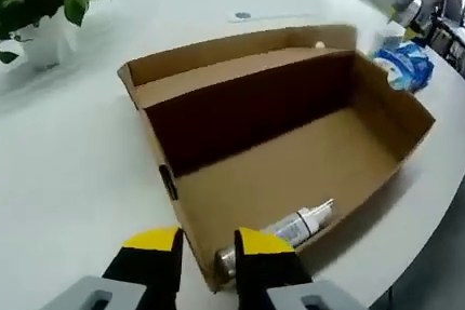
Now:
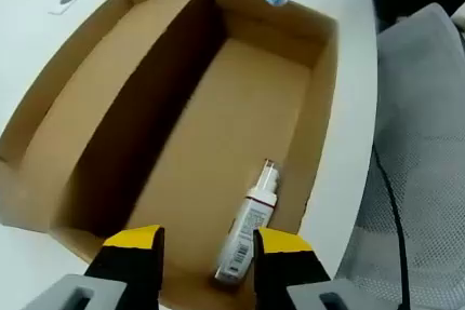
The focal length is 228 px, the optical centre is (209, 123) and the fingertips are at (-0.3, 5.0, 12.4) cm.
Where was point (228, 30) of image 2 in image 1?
[352, 101]
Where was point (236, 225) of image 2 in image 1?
[272, 227]
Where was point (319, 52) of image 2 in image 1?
[409, 147]
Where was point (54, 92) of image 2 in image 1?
[196, 65]
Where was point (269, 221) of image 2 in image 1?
[300, 246]
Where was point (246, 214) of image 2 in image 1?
[289, 225]
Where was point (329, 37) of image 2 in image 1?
[422, 134]
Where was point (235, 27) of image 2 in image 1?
[358, 101]
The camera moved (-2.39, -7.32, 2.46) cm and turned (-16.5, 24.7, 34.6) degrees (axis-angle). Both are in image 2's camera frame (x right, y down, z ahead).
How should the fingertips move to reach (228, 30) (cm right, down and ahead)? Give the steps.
In image 1: (352, 101)
Lens distortion: too large to triangulate
Depth by eye: about 28.5 cm
Right of the camera: about 2.5 cm
Down from the camera: about -12.4 cm
Offset = (right, down, depth) - fingertips = (2.5, -12.4, 28.5) - (-0.3, 5.0, 12.4) = (2.8, -17.4, 16.1) cm
Between the fingers? no
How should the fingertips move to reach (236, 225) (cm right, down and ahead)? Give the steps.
In image 1: (272, 227)
Lens distortion: noticeable, but triangulation still works here
Corrected for the turn = (272, 227) rotated by (16.5, -24.7, -34.6) degrees = (200, 135)
Parallax in y = 135 - 225 = -90 px
Pixels from centre = 135 - 123 = 12 px
Depth = (focal length * move down - pixels from centre * move ahead) / parallax = (228 * (-7.32) - 12 * 2.46) / (-90) = (-1668.96 - 29.52) / (-90) = -1698.48 / (-90) = 18.9 cm
Right of the camera: about 2.4 cm
Down from the camera: about 9.1 cm
Offset = (right, down, depth) - fingertips = (2.4, 9.1, 18.9) - (-0.3, 5.0, 12.4) = (2.7, 4.1, 6.5) cm
Between the fingers? no
